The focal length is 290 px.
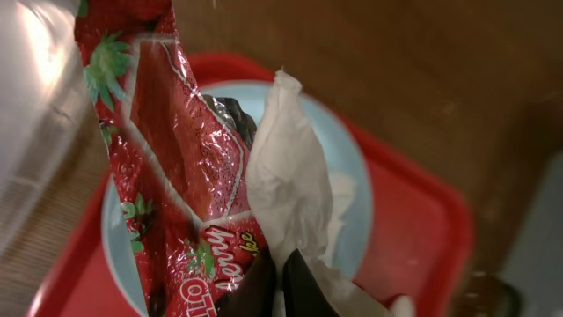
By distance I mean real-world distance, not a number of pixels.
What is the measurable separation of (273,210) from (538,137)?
350mm

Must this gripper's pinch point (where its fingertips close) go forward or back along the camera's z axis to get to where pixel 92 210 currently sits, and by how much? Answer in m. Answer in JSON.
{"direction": "forward", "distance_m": 0.084}

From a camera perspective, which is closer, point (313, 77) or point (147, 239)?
point (147, 239)

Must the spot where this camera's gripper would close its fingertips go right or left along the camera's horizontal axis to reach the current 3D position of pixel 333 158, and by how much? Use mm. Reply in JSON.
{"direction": "right", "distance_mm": 39}

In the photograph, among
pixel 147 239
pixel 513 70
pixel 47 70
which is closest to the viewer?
pixel 147 239

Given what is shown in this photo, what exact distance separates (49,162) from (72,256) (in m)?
0.061

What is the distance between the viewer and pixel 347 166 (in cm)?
21.4

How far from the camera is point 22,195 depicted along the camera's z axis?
6.77 inches

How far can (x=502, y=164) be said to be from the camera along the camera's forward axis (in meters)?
0.292

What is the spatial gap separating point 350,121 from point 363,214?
7.6 centimetres

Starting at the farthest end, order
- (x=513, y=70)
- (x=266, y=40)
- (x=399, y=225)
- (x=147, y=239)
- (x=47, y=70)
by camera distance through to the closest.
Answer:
(x=513, y=70) → (x=399, y=225) → (x=266, y=40) → (x=47, y=70) → (x=147, y=239)

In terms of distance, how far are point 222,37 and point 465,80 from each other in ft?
0.755

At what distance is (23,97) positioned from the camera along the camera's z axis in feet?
0.555

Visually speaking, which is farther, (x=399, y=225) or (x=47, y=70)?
(x=399, y=225)

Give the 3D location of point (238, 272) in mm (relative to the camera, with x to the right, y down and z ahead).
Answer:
(-15, 40, 101)

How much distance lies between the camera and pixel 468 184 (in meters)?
0.280

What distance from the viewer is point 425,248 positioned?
10.47 inches

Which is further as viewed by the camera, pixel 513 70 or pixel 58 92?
pixel 513 70

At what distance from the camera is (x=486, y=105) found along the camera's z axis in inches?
11.06

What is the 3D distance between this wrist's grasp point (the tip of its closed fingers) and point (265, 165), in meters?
0.032

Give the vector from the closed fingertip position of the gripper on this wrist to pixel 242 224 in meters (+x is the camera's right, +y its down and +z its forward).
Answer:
(-0.014, -0.010, 0.011)

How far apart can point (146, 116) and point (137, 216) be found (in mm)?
35

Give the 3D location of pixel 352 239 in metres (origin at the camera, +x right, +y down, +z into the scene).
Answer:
(0.054, 0.062, 0.220)

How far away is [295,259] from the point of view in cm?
8.0

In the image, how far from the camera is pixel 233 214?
0.107 meters

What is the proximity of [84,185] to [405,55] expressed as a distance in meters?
0.270

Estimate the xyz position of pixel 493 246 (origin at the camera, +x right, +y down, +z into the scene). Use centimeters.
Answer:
(22.2, 9.1, 29.5)
